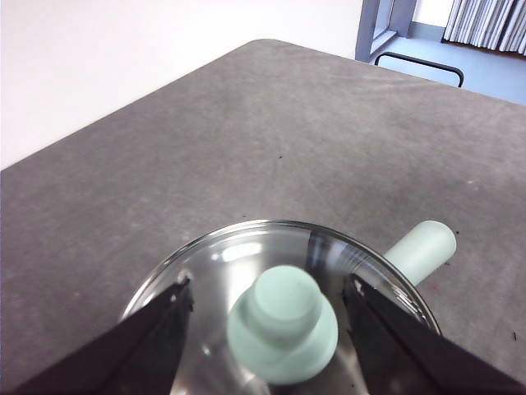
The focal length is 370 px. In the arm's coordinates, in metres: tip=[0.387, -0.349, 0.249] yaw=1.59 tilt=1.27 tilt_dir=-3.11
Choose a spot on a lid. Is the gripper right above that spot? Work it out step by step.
Lid: at (282, 323)
Where the gripper would land: (277, 365)
Offset right in the image ~ 0.002 m
Offset up in the image ~ 0.007 m
Image right, in the arm's axes = (cos(yaw), sin(yaw)) = (cos(1.59), sin(1.59)) = (-0.019, 1.000)
Image up, in the arm's axes = (-sin(yaw), cos(yaw)) = (-1.000, -0.019)
Move = offset right * image right + offset up * image up = 0.002 * (-0.019, 1.000) + 0.007 * (-1.000, -0.019) = (-0.007, 0.002) m
New position = tip + move = (0.387, -0.349) + (-0.007, 0.002) = (0.380, -0.347) m
Length of the move = sqrt((-0.007)**2 + 0.002**2) = 0.007 m
Lined up (within 0.02 m)? 0.007 < 0.02, so yes
